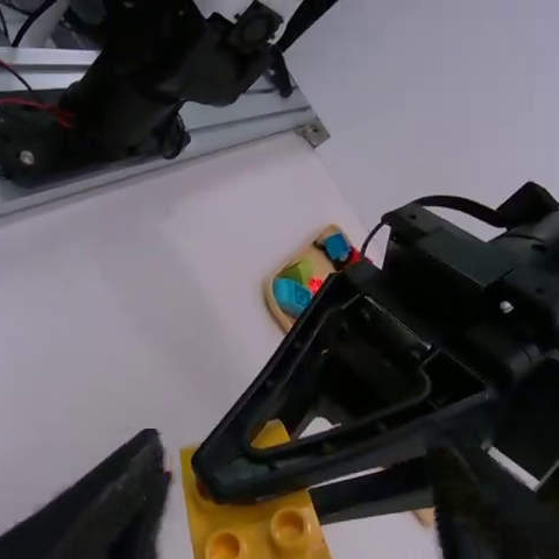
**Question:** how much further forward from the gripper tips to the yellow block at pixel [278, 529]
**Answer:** 0.7 centimetres.

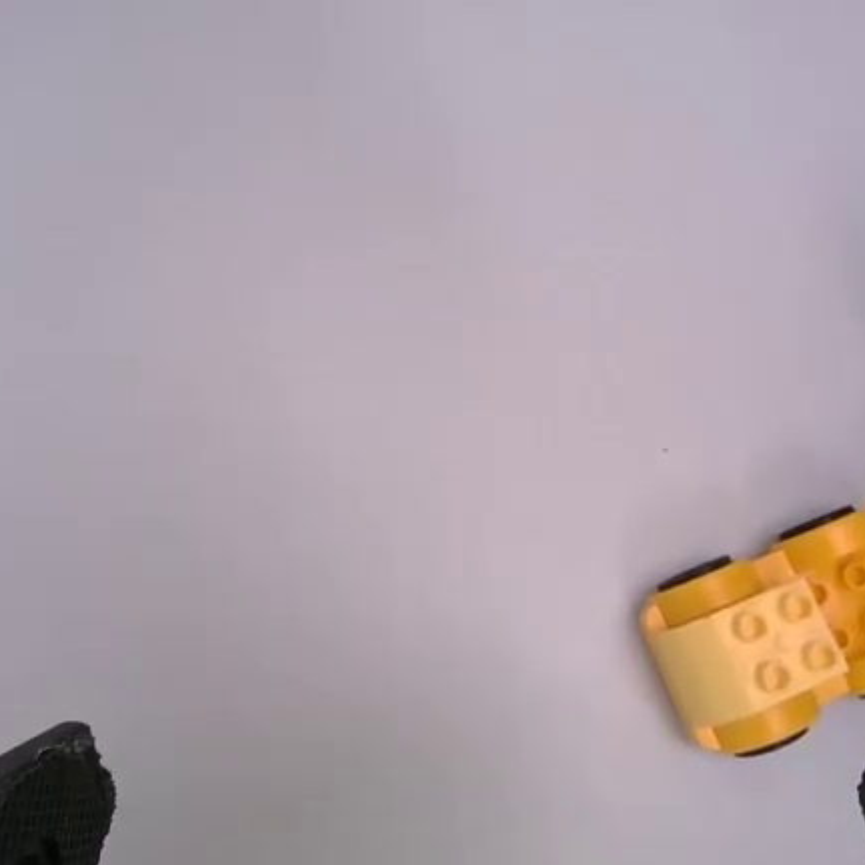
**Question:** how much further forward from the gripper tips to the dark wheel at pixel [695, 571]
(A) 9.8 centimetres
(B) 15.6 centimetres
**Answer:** B

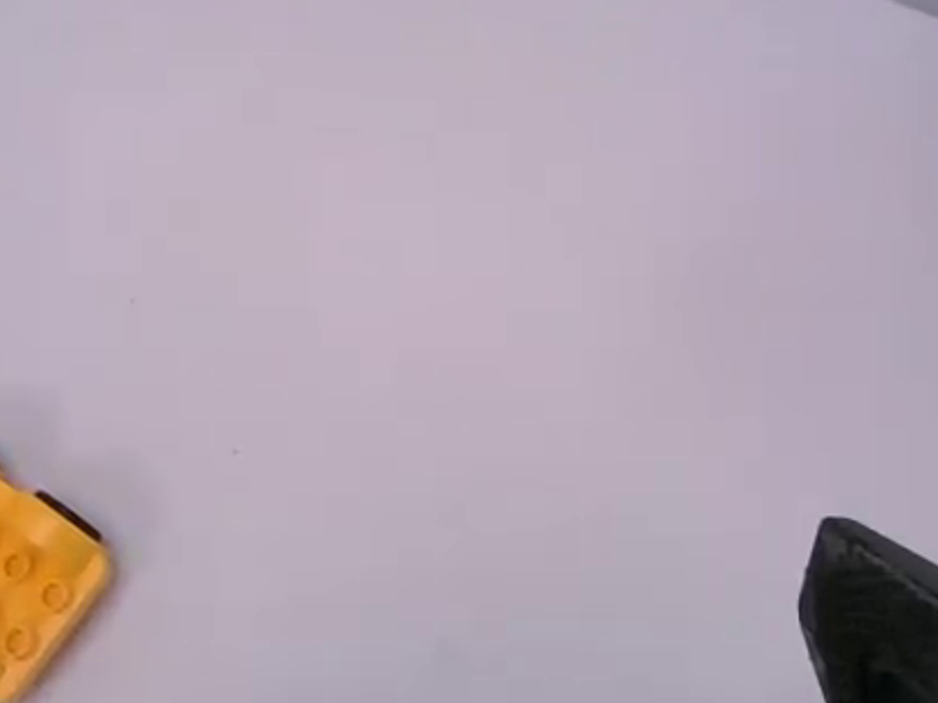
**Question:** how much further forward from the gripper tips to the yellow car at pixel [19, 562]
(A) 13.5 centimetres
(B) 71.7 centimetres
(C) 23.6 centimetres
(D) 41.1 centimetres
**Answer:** A

